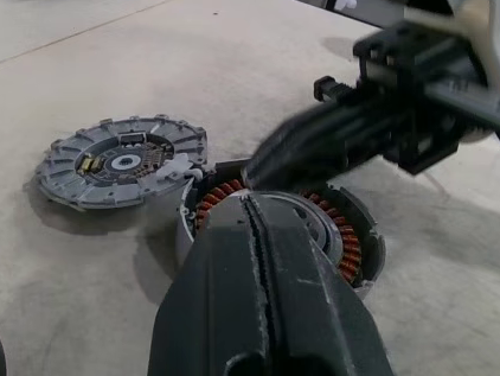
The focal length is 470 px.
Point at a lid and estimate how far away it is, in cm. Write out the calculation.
Position in the image: (116, 163)
Opposite edges: (37, 171), (206, 154)
Apparent span = sqrt((206 - 37)**2 + (171 - 154)**2) = 170 px
True span ~ 8.8 cm
Depth = focal length * true span / apparent span = 470 * 8.8 / 170 = 24.3 cm
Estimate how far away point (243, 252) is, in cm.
7.0
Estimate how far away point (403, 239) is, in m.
0.26
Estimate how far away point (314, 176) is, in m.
0.19
